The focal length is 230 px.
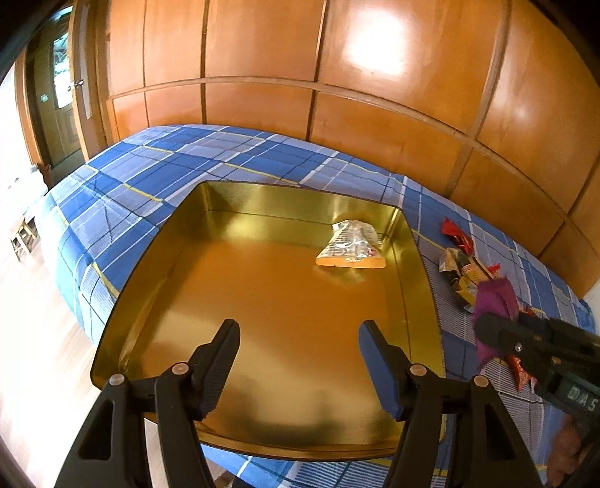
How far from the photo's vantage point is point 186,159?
0.428 m

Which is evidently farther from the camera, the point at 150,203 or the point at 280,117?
the point at 280,117

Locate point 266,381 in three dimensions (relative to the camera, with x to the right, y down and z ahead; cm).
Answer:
(-2.7, 10.3, 17.8)

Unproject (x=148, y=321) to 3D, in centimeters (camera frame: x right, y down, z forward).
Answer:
(-15.2, 6.1, 19.4)

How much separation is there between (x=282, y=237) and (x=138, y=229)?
0.708 feet

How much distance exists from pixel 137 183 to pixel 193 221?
22.6cm

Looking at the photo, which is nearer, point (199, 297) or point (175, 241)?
point (199, 297)

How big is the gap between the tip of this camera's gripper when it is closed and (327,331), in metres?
0.096

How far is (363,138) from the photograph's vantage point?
1.586ft

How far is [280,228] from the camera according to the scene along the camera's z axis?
30.3 centimetres

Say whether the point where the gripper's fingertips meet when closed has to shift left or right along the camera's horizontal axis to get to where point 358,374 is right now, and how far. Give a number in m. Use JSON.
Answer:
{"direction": "right", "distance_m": 0.056}

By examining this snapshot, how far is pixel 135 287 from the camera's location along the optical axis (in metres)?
0.178

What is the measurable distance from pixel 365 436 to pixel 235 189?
31.6 centimetres

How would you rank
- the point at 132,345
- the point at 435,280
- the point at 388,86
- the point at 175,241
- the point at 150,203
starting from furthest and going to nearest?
the point at 388,86 → the point at 150,203 → the point at 435,280 → the point at 175,241 → the point at 132,345

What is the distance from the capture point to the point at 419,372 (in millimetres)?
70

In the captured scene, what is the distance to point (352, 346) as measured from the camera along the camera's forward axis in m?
0.207

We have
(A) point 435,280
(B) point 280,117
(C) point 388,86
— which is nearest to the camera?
(A) point 435,280

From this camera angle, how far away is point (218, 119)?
1.974 ft

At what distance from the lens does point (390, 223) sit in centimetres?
29.4

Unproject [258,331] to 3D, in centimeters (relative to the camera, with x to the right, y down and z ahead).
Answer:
(-3.7, 6.6, 20.8)

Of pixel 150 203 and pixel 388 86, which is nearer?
pixel 150 203

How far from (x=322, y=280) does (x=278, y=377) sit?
11.6 centimetres

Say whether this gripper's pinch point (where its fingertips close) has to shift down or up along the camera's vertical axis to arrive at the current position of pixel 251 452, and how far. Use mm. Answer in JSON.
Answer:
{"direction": "down", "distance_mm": 79}

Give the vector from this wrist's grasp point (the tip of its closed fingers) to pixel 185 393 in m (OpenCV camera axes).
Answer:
(-0.038, 0.010, -0.068)

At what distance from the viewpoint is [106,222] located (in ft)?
0.927

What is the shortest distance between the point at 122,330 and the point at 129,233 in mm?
177

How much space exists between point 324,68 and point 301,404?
61.6 centimetres
